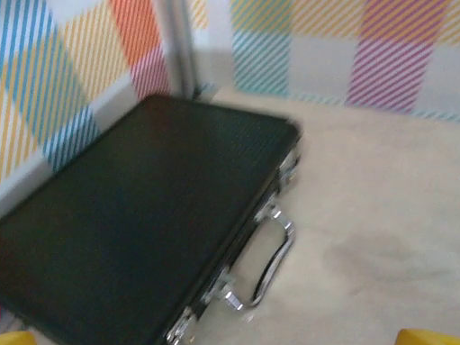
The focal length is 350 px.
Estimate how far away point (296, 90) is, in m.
0.53
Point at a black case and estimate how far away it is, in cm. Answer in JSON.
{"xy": [112, 260], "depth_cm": 27.3}
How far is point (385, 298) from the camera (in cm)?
29.6
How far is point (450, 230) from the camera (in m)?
0.33
